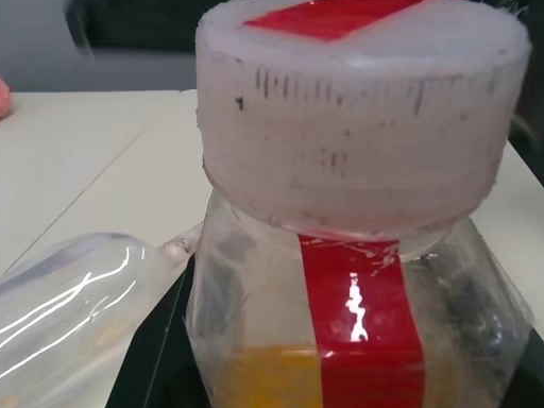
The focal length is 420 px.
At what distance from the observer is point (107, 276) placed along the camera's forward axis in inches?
7.73

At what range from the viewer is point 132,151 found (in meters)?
0.441

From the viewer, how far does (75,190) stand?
0.380 meters

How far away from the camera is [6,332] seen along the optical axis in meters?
0.180

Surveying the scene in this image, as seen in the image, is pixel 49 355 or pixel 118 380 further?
pixel 49 355

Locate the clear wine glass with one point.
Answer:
(47, 324)

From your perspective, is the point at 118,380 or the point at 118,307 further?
the point at 118,307

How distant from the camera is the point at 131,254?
203 millimetres

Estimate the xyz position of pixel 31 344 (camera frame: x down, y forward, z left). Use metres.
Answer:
(0.062, 0.185, 0.106)

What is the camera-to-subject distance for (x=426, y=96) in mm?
65

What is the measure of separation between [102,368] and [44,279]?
5.2 centimetres

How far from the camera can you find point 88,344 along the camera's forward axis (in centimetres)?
19.8

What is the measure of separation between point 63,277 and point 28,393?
0.053 metres

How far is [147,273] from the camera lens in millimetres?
205

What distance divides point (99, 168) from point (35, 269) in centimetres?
23.8

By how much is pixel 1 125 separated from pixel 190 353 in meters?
0.595

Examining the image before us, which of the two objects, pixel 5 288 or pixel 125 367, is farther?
pixel 5 288

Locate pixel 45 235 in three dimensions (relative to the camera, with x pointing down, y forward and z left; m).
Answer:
(0.024, 0.323, 0.173)
